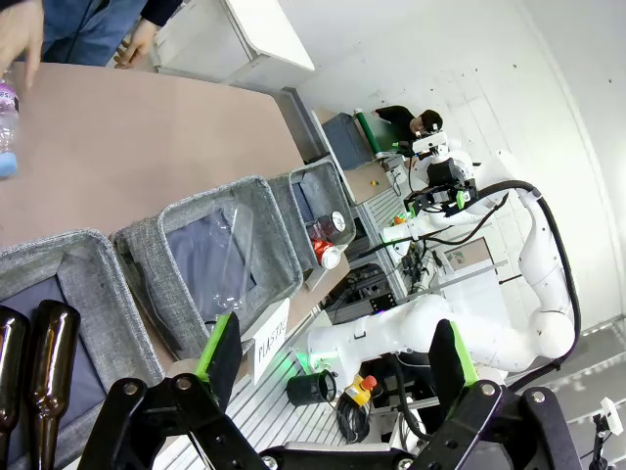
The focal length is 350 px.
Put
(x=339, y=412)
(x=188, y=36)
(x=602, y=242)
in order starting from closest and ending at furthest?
(x=339, y=412)
(x=188, y=36)
(x=602, y=242)

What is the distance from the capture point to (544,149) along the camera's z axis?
2.815 m

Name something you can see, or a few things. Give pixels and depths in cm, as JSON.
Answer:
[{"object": "cans", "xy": [332, 227], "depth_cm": 82.4}]

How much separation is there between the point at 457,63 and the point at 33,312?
359.8 cm

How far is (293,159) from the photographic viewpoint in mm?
1021

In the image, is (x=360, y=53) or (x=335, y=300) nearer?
(x=335, y=300)

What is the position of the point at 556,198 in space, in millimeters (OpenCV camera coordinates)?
(2374, -408, 2884)

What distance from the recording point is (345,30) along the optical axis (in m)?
2.869

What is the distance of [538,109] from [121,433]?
144.81 inches

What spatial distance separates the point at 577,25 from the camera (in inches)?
88.47

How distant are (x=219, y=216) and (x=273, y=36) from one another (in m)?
1.027

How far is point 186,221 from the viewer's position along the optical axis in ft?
1.830

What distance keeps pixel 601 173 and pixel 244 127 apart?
347.8 cm

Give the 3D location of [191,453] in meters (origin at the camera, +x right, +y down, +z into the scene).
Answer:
(-0.221, 0.388, 0.538)

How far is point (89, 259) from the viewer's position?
350 millimetres

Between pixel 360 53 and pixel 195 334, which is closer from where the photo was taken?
pixel 195 334

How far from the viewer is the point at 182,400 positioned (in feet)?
0.298

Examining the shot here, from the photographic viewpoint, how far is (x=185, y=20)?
1761 mm
